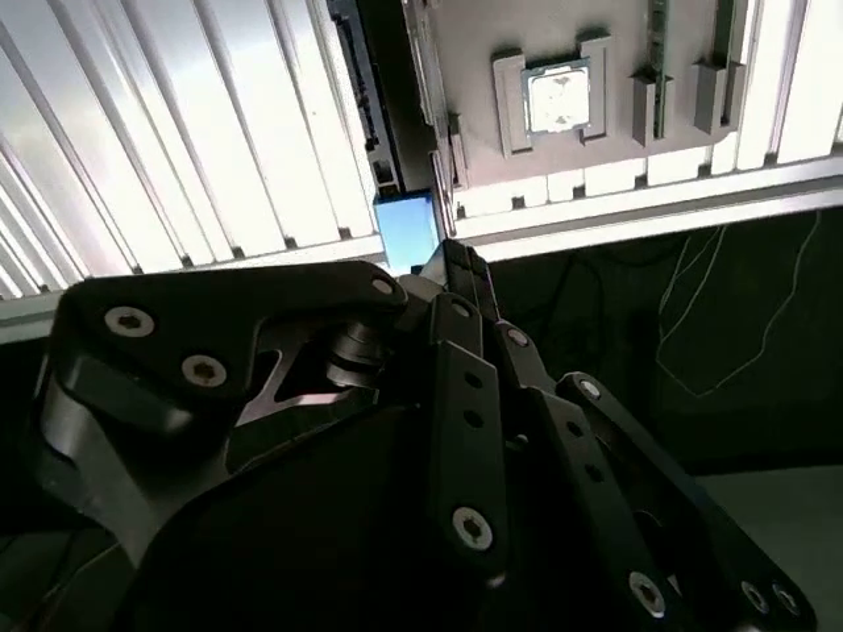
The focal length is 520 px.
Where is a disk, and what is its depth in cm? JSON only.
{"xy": [407, 235], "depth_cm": 18.6}
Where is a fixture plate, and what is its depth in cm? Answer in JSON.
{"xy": [581, 144], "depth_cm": 31.4}
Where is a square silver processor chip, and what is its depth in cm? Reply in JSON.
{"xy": [559, 99], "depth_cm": 29.1}
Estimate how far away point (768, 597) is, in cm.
8.2
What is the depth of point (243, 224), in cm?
36.0
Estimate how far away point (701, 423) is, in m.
1.627
